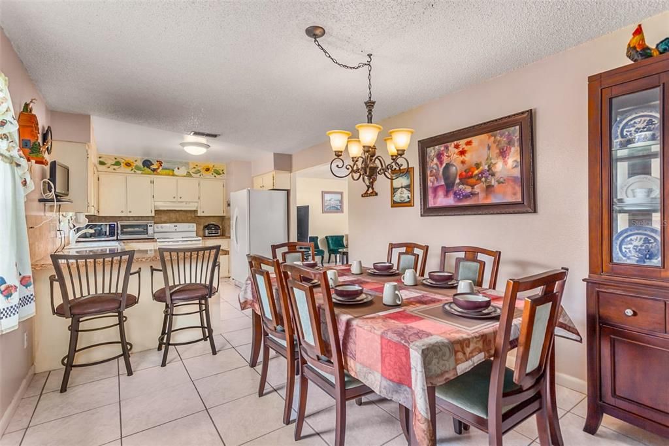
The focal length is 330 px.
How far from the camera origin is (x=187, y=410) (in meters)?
2.08

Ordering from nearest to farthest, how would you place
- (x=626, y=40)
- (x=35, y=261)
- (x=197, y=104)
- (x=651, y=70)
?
(x=651, y=70) → (x=626, y=40) → (x=35, y=261) → (x=197, y=104)

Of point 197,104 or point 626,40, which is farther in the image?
point 197,104

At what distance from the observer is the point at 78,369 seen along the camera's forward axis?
264cm

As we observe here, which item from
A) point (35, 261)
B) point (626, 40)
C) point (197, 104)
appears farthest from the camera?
point (197, 104)

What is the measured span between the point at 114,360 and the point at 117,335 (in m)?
0.23

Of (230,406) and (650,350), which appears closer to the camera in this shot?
(650,350)

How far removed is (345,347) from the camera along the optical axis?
5.03ft

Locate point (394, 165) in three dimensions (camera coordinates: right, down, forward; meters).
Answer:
(0.43, -0.41, 2.33)

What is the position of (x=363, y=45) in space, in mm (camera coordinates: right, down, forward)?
(190, -1160, 2143)

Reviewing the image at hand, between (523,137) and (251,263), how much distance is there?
221cm

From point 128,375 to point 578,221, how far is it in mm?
3488

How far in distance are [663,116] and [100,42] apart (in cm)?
319

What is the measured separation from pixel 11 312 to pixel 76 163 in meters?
2.37

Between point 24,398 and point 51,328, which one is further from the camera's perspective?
point 51,328

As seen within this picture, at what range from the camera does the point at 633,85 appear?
1.66 metres

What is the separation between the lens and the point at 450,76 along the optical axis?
8.69 ft

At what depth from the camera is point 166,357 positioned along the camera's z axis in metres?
2.71

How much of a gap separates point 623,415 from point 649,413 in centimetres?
11

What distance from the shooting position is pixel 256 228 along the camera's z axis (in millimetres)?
5363

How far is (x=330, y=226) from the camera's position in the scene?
8.37 m

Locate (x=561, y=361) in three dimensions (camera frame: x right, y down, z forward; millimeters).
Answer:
(1642, 1000, 2369)

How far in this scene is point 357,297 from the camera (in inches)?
71.5
